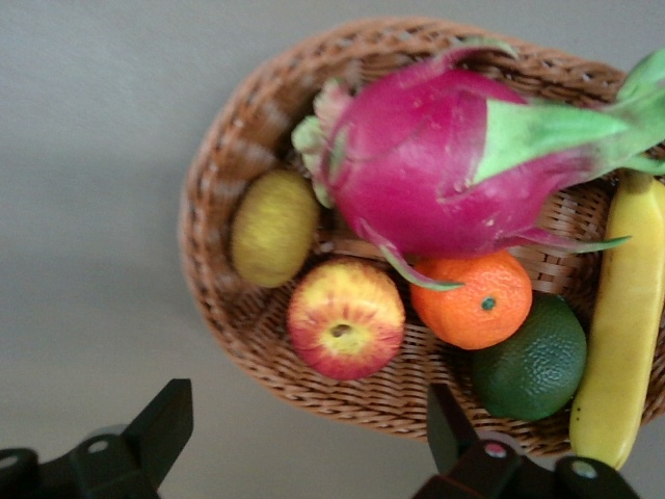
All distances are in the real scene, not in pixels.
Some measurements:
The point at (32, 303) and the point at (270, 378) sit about 7.7 inches from each other.
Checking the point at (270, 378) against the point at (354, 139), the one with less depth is the point at (354, 139).
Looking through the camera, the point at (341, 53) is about 8.1 inches away.
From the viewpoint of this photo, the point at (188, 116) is 10.6 inches away.
